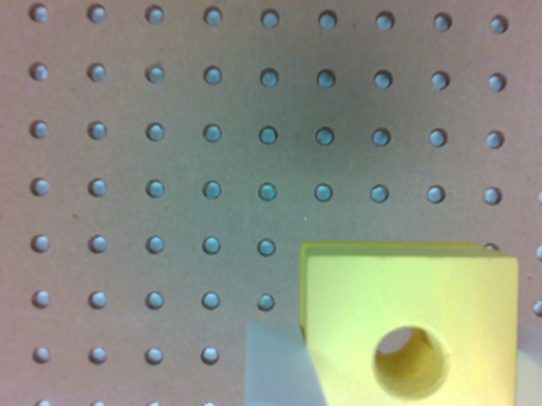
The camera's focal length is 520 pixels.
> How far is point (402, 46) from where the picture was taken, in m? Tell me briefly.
Somewhere near 0.231 m.
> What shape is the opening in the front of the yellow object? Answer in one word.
Round
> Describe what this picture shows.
A yellow block with a hole in it is near the bottom right, in front of a brown board covered in rows of small holes, with pale grey pieces on either side of the block.
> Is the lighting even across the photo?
No, there is a soft, darker shaded patch on the board toward the upper right.
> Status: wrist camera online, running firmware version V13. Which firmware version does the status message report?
Version V13
